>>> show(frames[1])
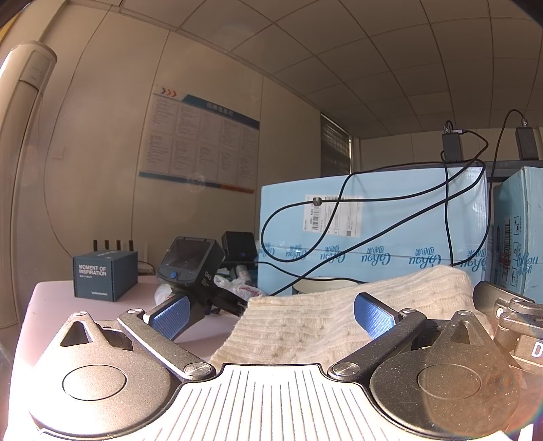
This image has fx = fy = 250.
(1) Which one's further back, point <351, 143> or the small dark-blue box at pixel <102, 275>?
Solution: point <351, 143>
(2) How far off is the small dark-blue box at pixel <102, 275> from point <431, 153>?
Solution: approx. 419 cm
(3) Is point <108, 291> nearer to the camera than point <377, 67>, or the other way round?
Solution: point <108, 291>
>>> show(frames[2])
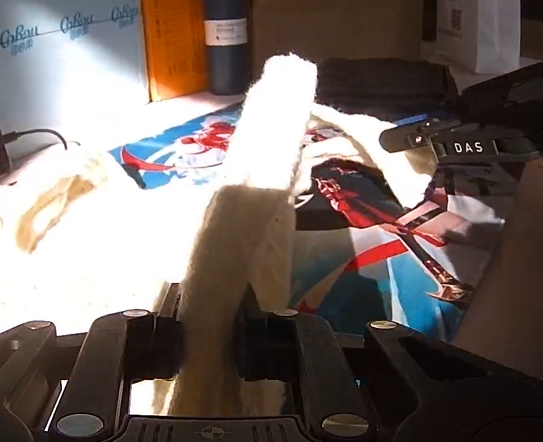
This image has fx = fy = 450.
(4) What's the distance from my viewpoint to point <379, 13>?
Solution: approx. 81 cm
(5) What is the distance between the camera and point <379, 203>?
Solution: approx. 33 cm
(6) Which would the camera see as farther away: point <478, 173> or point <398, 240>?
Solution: point <478, 173>
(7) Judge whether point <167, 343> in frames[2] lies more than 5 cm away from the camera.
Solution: yes
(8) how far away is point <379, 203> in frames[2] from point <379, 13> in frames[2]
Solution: approx. 63 cm
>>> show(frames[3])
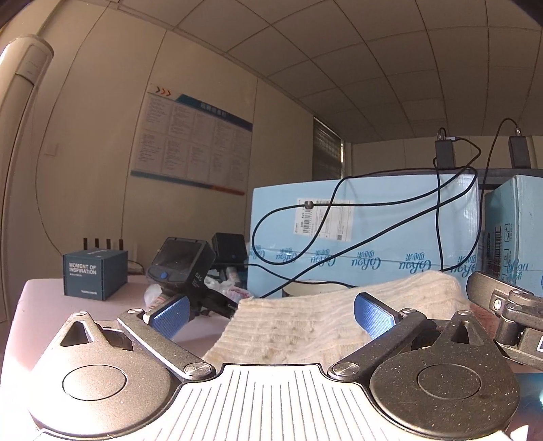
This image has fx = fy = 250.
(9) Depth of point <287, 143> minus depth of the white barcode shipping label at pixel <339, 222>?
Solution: approx. 252 cm
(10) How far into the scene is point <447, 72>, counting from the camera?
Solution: approx. 179 cm
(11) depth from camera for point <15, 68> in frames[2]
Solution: approx. 42 cm
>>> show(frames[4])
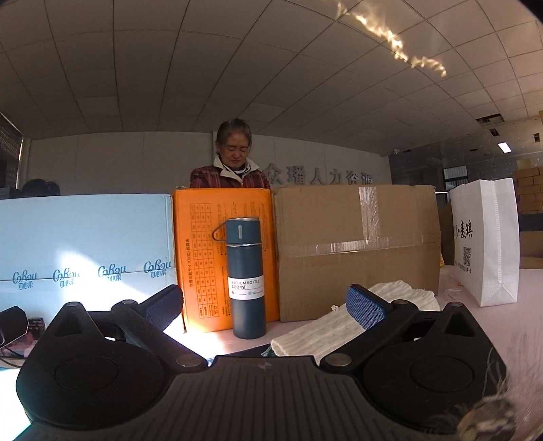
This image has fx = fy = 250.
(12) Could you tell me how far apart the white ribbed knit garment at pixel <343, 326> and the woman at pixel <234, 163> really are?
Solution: approx. 102 cm
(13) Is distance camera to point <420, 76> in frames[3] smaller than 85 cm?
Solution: no
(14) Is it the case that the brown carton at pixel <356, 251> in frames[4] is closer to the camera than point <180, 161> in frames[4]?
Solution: yes
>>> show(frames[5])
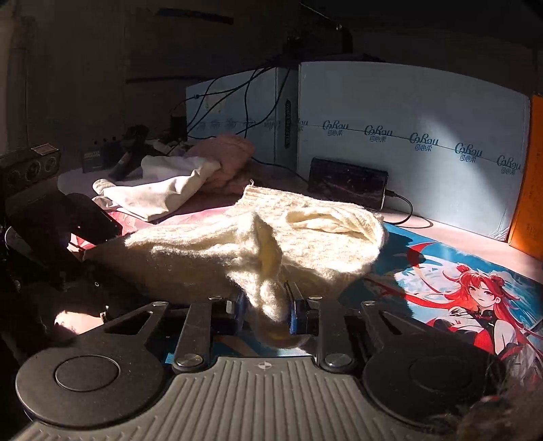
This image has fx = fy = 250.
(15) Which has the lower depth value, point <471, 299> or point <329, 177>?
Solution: point <471, 299>
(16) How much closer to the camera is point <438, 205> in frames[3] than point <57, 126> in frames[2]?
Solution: 18 cm
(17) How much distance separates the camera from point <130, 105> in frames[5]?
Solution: approx. 177 cm
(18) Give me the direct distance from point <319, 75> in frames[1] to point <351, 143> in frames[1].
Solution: approx. 191 cm
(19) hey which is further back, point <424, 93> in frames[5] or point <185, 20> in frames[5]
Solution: point <185, 20> in frames[5]
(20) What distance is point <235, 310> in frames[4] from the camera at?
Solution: approx. 44 cm
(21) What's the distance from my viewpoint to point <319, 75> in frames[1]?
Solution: approx. 245 cm
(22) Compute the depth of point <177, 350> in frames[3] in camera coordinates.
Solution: approx. 7 cm
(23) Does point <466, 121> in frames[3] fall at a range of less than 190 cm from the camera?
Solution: no
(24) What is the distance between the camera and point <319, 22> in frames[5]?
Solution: approx. 294 cm
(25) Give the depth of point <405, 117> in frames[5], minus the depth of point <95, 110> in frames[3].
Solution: -94 cm
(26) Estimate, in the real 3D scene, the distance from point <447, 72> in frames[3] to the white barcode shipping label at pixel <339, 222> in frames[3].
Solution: approx. 277 cm
